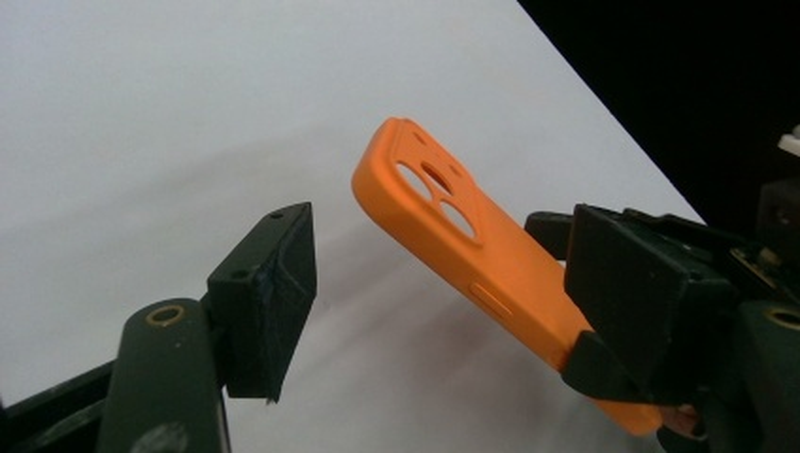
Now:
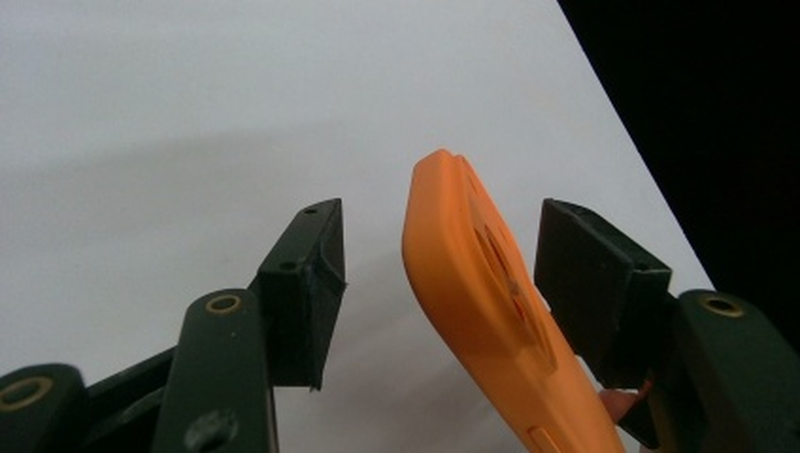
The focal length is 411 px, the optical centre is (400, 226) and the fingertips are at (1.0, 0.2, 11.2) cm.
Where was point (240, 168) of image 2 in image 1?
[234, 187]
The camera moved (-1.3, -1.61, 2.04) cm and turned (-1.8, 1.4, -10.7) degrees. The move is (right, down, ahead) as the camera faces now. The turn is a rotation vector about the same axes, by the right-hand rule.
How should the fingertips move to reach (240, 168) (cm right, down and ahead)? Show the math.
Match in image 1: (234, 187)
Lens distortion: small
With the camera's turn undone = (234, 187) rotated by (1.8, -1.4, 10.7) degrees = (233, 142)
Parallax in y = 142 − 168 = -26 px
Pixels from centre = 142 − 226 = -84 px
Depth = (focal length × move down − pixels from centre × move ahead) / parallax = (411 × (-1.61) − (-84) × 2.04) / (-26) = (-661.71 − (-171.36)) / (-26) = -490.35 / (-26) = 18.9 cm
Right of the camera = (x − centre x) × depth / focal length = (240 − 400) × 18.9 / 411 = -7.4 cm
Down from the camera = (y − centre y) × depth / focal length = (168 − 226) × 18.9 / 411 = -2.7 cm
Offset = (right, down, depth) − fingertips = (-7.4, -2.7, 18.9) − (1.0, 0.2, 11.2) = (-8.4, -2.9, 7.7) cm
Between the fingers? no
